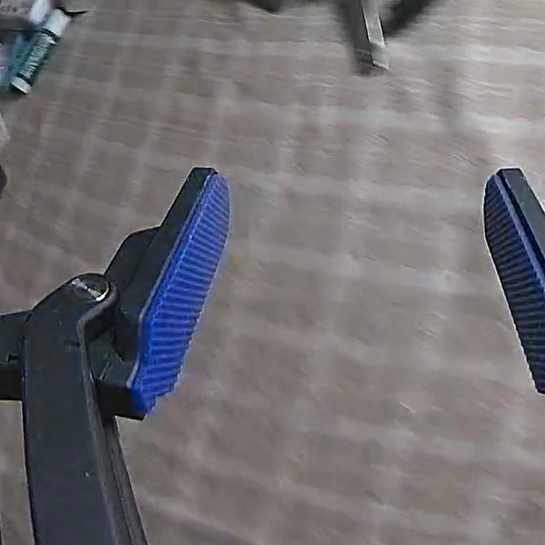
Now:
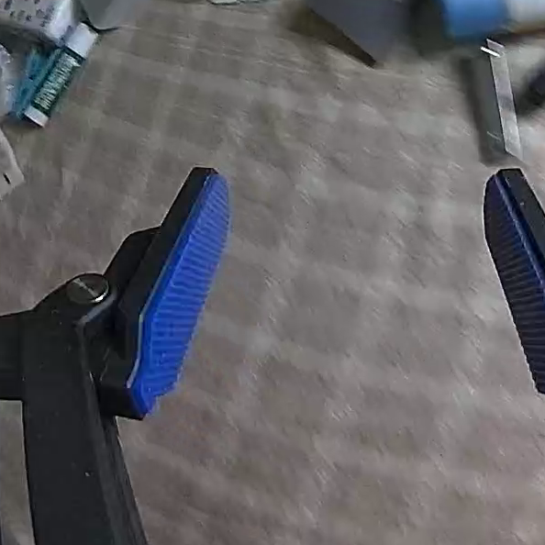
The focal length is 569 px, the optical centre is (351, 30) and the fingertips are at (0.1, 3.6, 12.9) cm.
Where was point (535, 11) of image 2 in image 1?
out of view
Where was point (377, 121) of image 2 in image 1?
[275, 52]
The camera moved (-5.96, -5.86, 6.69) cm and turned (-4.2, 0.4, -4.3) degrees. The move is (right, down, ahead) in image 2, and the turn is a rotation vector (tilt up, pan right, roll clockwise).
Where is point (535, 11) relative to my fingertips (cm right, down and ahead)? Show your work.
In image 1: out of view, so can't triangulate
Estimated depth ≈ 25.5 cm
Right of the camera ≈ 8.5 cm
Down from the camera ≈ -0.9 cm
From the fingertips = (right, down, depth) − fingertips = (8.5, -0.9, 25.5) − (0.1, 3.6, 12.9) = (8.4, -4.5, 12.6) cm
Would closing now pinch that exact spot? no
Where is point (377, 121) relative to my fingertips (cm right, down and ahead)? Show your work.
In image 1: (275, 52)
Lens distortion: small
With the camera's turn undone = (275, 52) rotated by (4.2, -0.4, 4.3) degrees = (271, 4)
Parallax in y = 4 − 121 = -117 px
Pixels from centre = 4 − 30 = -26 px
Depth = (focal length × move down − pixels from centre × move ahead) / parallax = (569 × (-5.86) − (-26) × 6.69) / (-117) = (-3334.34 − (-173.94)) / (-117) = -3160.4 / (-117) = 27.0 cm
Right of the camera = (x − centre x) × depth / focal length = (377 − 351) × 27.0 / 569 = 1.2 cm
Down from the camera = (y − centre y) × depth / focal length = (121 − 30) × 27.0 / 569 = 4.3 cm
From the fingertips = (right, down, depth) − fingertips = (1.2, 4.3, 27.0) − (0.1, 3.6, 12.9) = (1.1, 0.7, 14.1) cm
Would closing now pinch that exact spot? no
